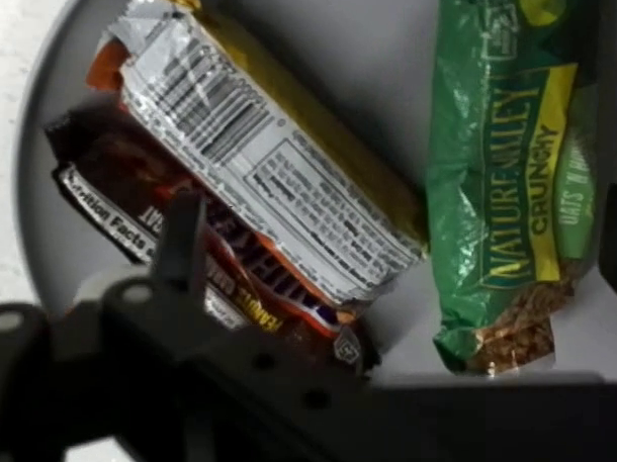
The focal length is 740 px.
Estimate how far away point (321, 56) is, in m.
0.221
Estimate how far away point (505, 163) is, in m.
0.186
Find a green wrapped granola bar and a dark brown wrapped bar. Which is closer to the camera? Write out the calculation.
Green wrapped granola bar: at (508, 133), depth: about 18.3 cm
Dark brown wrapped bar: at (118, 159), depth: about 22.2 cm
Comparison: 18.3 < 22.2
Closer to the camera: green wrapped granola bar
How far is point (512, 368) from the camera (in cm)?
21.0
